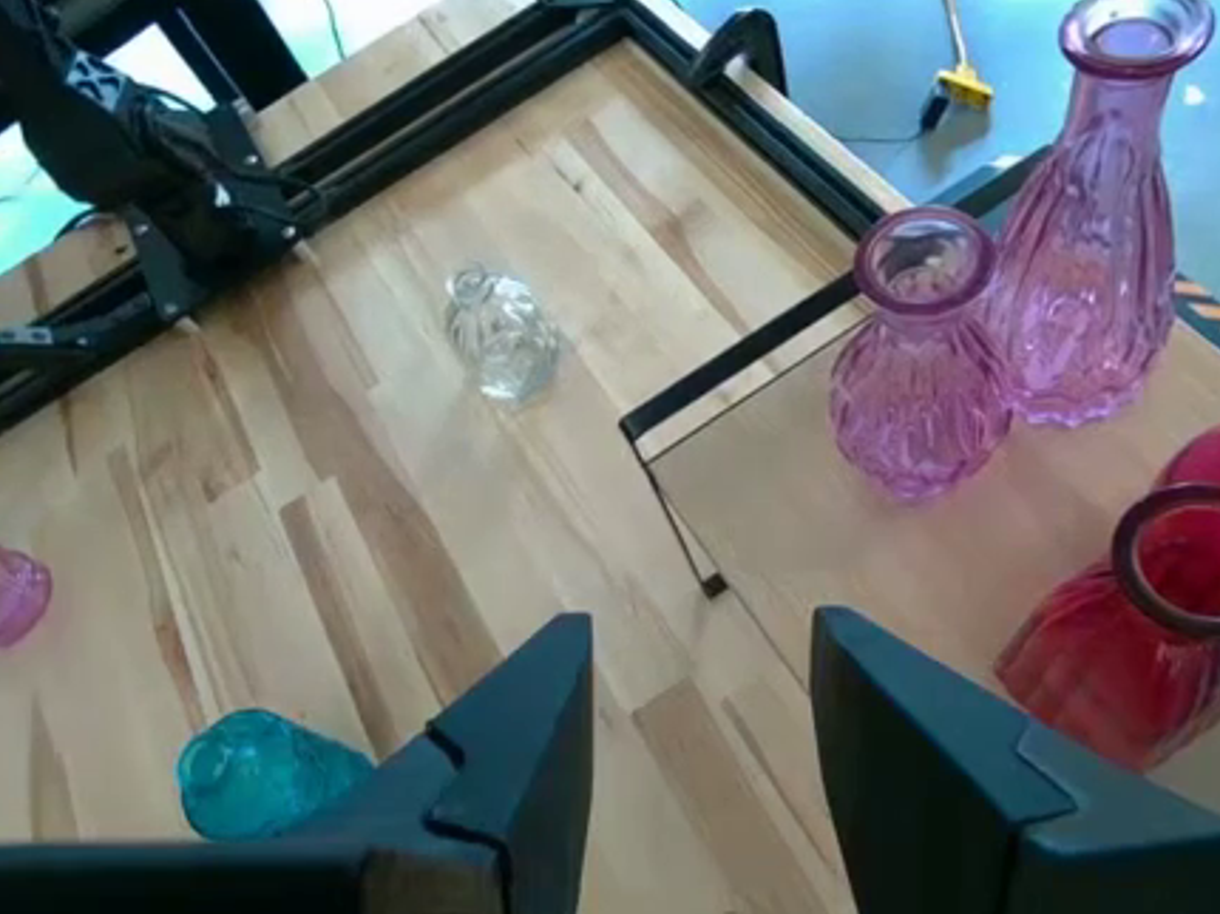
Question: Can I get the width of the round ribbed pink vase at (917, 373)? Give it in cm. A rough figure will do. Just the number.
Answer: 5

